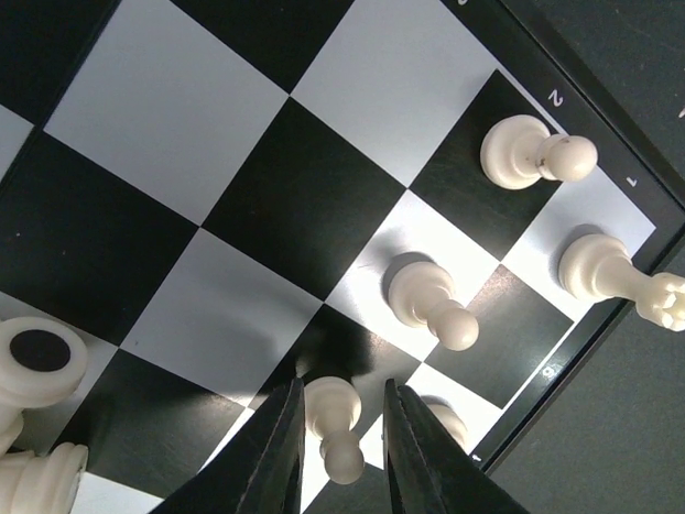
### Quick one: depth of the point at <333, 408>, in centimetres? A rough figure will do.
10cm.

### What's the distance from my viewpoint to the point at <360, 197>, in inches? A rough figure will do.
4in.

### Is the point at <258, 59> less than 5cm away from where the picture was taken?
No.

